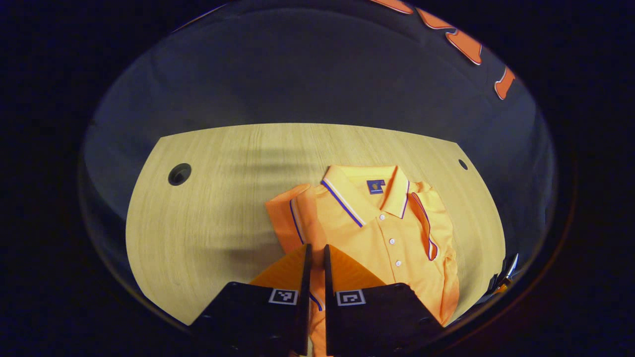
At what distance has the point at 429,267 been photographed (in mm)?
189

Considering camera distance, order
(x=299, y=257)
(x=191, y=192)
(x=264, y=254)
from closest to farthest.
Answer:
(x=299, y=257), (x=264, y=254), (x=191, y=192)

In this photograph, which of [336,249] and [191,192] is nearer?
[336,249]

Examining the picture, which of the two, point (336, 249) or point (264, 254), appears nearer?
point (336, 249)

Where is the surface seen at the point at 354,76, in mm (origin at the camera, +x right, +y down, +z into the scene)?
(70, -229, 234)

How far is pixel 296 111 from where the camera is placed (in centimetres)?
31.2

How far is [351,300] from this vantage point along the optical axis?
0.186 feet

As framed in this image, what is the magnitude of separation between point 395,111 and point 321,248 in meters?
0.372

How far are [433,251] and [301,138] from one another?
363 mm

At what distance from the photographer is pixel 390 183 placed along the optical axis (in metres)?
0.276

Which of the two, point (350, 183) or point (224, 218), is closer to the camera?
point (224, 218)

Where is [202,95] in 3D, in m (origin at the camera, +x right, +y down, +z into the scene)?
(-0.235, -0.200, 0.210)

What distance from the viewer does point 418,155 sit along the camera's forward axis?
0.362 metres

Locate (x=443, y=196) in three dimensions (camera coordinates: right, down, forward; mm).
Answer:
(303, 40, 293)

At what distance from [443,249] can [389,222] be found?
0.468 feet

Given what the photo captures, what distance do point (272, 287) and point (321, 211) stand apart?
15.8cm

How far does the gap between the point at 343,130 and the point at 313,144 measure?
98 millimetres

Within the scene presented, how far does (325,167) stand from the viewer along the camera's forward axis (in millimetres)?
286

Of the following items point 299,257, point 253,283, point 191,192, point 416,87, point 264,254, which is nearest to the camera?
point 253,283

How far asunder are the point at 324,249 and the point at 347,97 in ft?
1.036

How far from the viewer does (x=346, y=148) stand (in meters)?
0.324

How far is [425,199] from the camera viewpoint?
26.1 cm

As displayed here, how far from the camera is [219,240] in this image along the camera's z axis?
0.597 ft
